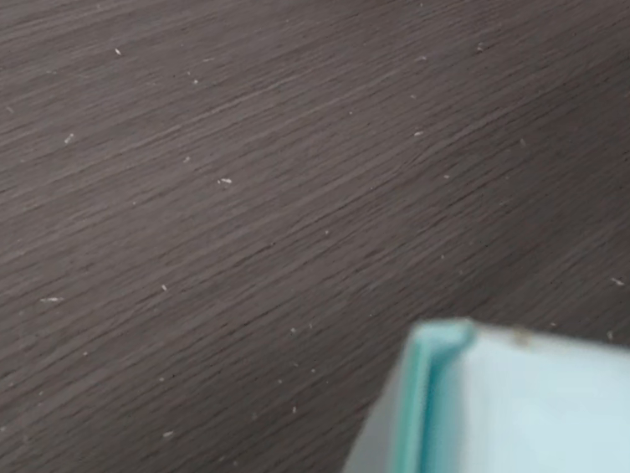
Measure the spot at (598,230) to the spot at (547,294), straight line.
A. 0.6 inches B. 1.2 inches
B
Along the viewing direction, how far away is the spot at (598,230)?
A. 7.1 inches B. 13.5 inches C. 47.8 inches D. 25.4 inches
A
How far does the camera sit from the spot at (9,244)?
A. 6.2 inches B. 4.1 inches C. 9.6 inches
A
